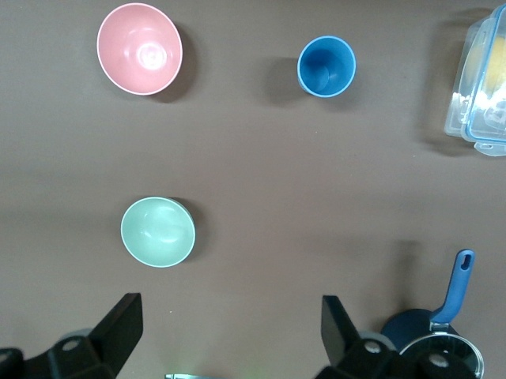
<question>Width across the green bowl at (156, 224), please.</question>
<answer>It's about 13.4 centimetres across.</answer>
